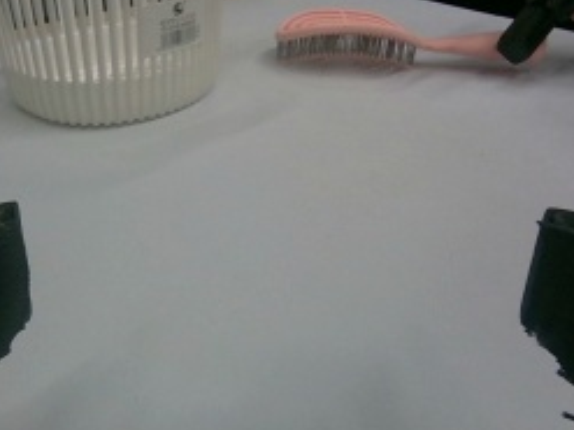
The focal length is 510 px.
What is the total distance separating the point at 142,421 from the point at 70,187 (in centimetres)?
14.3

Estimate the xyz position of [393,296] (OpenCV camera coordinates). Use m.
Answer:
(0.043, 0.034, 0.216)

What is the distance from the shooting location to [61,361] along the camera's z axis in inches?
6.62

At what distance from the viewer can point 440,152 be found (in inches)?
12.75

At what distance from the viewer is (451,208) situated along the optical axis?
0.275 m

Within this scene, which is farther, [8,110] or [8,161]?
[8,110]

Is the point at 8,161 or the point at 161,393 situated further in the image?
the point at 8,161

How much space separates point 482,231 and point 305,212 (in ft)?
0.286

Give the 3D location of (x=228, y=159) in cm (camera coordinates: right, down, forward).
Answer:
(-3.4, -3.2, 29.1)

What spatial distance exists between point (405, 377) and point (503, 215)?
0.422 feet

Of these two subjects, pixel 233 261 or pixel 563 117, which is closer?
pixel 233 261

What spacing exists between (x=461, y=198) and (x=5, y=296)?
25.1 cm

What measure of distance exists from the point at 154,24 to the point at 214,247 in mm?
142

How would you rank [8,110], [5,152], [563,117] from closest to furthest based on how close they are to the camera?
[5,152] → [8,110] → [563,117]

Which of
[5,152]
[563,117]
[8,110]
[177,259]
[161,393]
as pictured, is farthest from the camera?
[563,117]

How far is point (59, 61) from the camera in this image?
277 millimetres

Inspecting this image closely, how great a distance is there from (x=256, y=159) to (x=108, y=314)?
0.452ft

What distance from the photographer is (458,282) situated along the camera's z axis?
0.748ft

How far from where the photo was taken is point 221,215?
9.74 inches

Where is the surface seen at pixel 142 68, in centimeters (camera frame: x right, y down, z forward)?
(-8.6, -8.7, 29.1)

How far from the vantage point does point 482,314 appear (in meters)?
0.213

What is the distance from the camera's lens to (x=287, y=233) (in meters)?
0.241

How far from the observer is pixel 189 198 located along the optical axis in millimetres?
255
